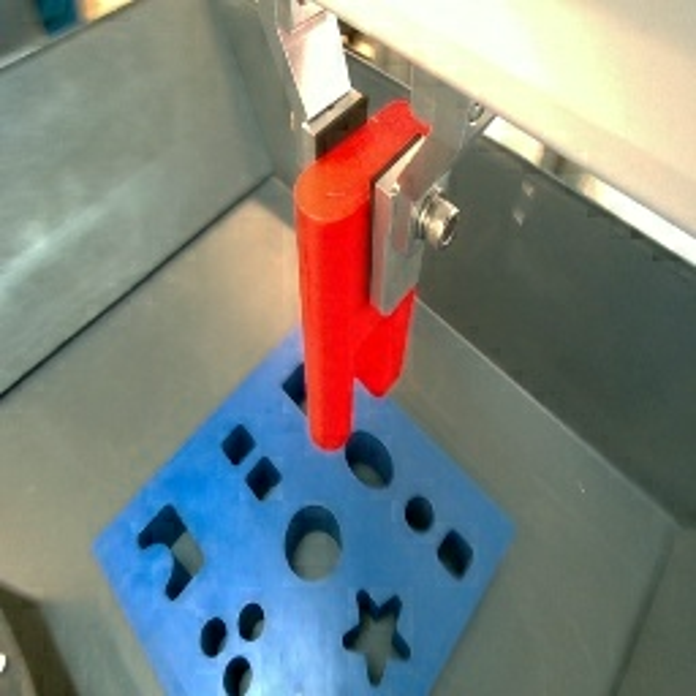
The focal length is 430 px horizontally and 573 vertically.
The Euclidean distance from the peg near (341,303) to the blue holed block near (300,531) measures 254 mm.
The front-to-back separation from the peg near (341,303) back to the blue holed block near (300,531) is 218 mm.
The distance from the camera to the point at (501,284) comes out to 408 mm.
The nearer to the camera, of the point at (444,123) and the point at (621,305), is the point at (444,123).
The range from the camera to the point at (607,267) is 338 mm.
